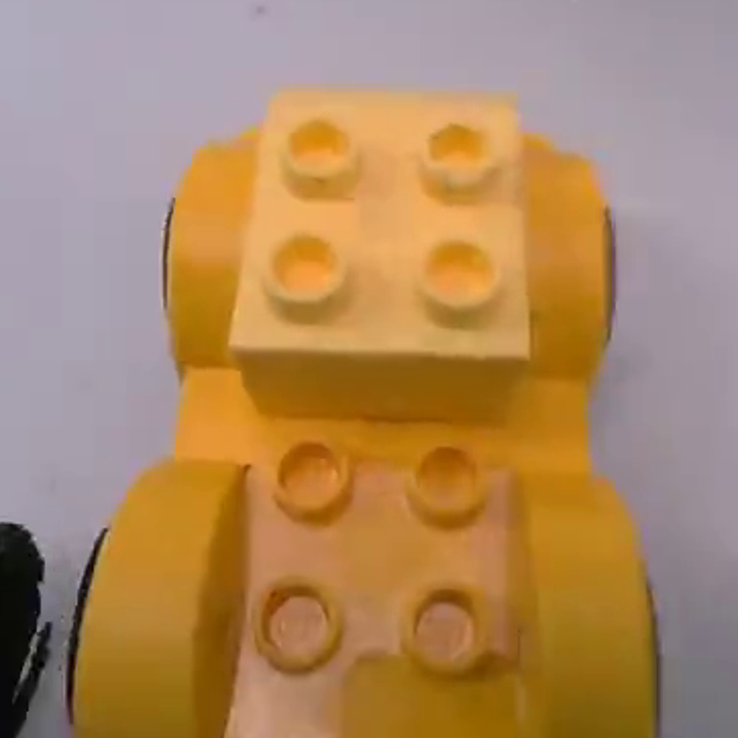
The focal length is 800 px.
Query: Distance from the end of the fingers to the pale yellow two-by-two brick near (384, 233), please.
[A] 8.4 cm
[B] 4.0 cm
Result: [B]
